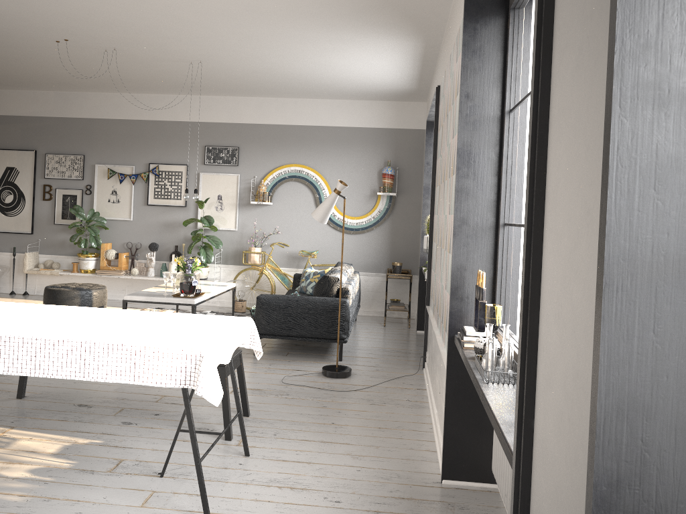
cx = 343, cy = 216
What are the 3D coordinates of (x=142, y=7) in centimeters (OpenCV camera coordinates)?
(-162, -169, 478)

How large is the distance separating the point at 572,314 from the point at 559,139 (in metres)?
0.38

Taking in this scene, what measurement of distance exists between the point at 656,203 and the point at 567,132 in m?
0.39

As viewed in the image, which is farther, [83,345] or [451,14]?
[451,14]

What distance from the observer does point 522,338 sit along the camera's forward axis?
1379 millimetres

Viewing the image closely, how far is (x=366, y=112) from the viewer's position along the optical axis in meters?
8.27

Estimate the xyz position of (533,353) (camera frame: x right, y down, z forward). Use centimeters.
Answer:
(44, 32, 136)

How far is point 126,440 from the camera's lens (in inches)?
139

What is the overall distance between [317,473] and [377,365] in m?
2.41

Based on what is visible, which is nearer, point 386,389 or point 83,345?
point 83,345

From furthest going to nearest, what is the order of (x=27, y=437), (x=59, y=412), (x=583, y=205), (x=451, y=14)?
(x=451, y=14) > (x=59, y=412) > (x=27, y=437) > (x=583, y=205)

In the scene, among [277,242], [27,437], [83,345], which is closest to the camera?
[83,345]

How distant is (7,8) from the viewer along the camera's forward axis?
4.97 m

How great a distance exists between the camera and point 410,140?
27.0 feet

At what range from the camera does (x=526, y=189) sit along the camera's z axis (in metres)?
1.40

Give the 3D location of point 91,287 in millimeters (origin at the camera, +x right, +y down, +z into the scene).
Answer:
(-3122, 881, 7356)

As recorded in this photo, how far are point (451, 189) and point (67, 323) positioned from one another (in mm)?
2331

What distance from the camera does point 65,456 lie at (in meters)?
3.26

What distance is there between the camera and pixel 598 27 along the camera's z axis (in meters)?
1.04

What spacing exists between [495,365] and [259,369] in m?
3.31

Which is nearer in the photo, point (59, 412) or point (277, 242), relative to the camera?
point (59, 412)

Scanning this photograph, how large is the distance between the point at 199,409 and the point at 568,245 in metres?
3.54

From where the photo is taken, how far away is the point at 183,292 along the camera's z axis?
5.84m
